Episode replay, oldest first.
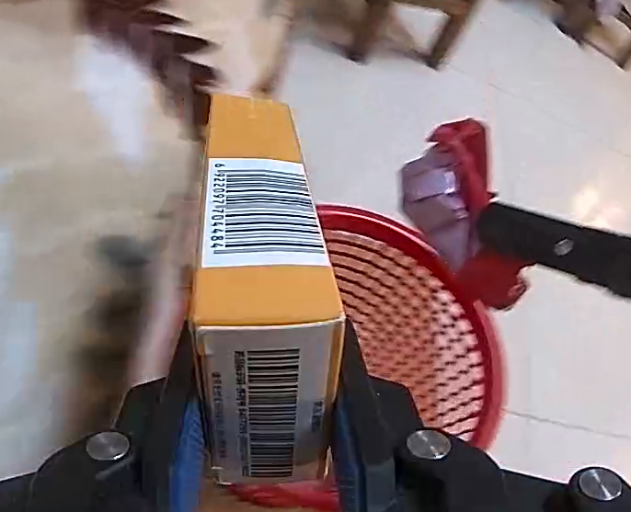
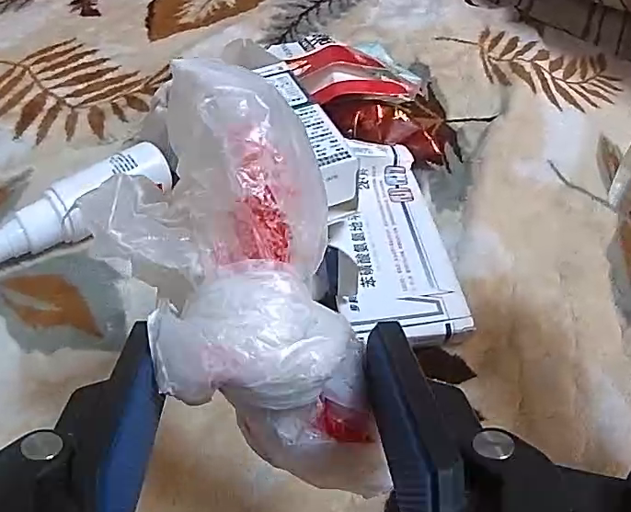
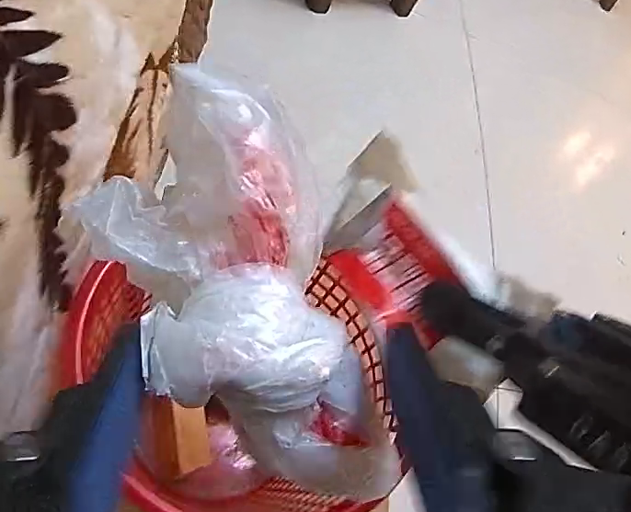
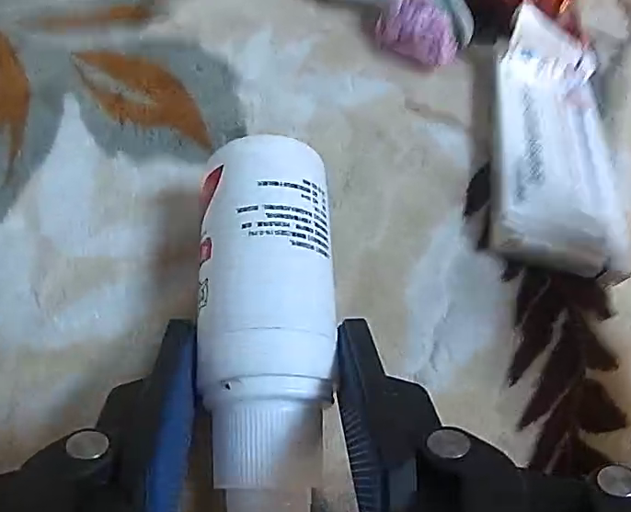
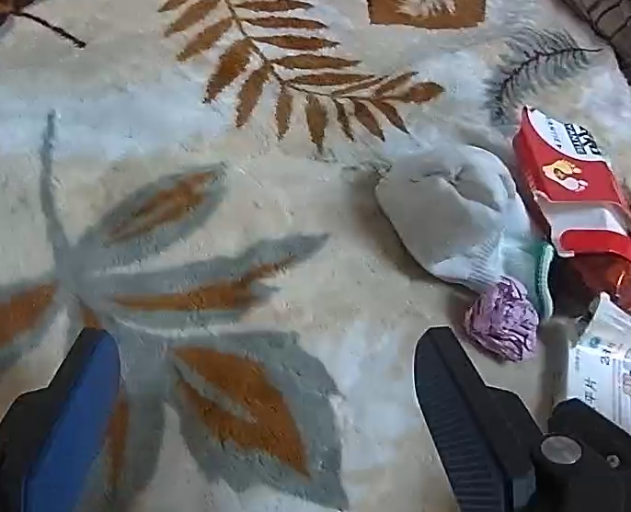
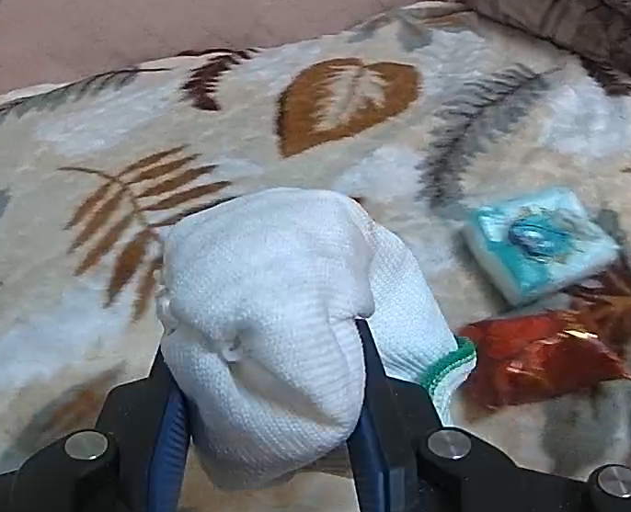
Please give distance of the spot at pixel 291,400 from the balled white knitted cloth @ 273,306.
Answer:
Approx. 0.6in
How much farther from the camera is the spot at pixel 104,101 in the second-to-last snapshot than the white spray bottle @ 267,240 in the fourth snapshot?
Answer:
3.7in
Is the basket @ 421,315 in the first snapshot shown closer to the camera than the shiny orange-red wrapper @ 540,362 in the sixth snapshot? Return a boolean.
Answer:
False
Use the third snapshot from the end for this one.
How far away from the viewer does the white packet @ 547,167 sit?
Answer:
Approx. 7.5in
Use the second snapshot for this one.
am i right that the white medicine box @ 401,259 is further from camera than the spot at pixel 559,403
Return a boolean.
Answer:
True
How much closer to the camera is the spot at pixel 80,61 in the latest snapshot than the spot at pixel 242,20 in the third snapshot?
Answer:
17.9in
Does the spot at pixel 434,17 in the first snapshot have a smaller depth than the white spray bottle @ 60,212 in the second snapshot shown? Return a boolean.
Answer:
False
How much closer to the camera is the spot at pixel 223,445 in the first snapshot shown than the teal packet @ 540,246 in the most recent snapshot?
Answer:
6.7in
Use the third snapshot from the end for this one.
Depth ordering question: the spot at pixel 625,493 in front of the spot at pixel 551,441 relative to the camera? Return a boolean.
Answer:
True
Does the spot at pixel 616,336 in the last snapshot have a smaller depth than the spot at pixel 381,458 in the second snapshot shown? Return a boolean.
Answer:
False
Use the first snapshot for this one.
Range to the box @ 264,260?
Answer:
Approx. 3.9in
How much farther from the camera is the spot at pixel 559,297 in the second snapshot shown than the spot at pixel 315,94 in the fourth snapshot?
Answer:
2.2in
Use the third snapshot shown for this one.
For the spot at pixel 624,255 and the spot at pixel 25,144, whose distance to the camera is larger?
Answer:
The spot at pixel 624,255
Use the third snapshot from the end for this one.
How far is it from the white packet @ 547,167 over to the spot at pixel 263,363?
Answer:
Approx. 5.3in
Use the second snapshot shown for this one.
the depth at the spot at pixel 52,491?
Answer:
Approx. 2.7in
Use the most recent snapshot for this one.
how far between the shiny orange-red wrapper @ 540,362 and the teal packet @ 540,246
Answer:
Approx. 3.0in
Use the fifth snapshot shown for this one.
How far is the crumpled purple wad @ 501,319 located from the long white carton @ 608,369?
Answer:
Approx. 2.6in
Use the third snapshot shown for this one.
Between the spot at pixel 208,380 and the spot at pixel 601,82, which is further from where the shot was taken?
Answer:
The spot at pixel 601,82
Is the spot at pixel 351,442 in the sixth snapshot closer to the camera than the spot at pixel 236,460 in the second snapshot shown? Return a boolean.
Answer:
True
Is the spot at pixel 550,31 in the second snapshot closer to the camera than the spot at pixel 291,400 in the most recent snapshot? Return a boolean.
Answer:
False
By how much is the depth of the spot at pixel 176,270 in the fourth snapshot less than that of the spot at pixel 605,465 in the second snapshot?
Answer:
1.7in
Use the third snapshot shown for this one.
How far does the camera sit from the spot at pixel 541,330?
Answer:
Approx. 6.8in
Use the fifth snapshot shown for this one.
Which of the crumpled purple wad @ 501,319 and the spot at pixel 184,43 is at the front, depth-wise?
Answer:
The crumpled purple wad @ 501,319
